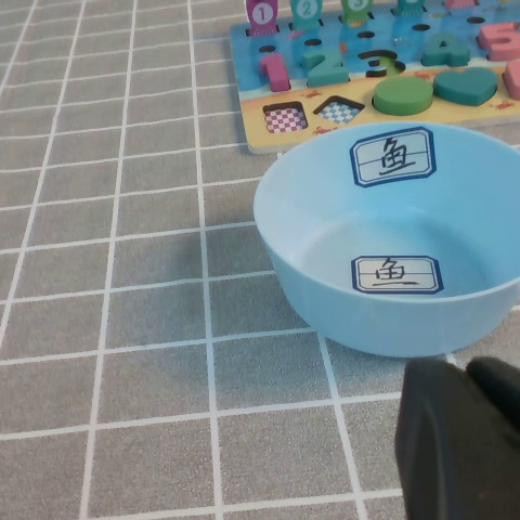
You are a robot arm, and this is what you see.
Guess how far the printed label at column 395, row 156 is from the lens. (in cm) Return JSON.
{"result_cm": 35.2}
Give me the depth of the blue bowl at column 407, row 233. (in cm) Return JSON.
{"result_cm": 35.1}
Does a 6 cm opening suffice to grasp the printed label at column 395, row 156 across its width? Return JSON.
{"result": true}
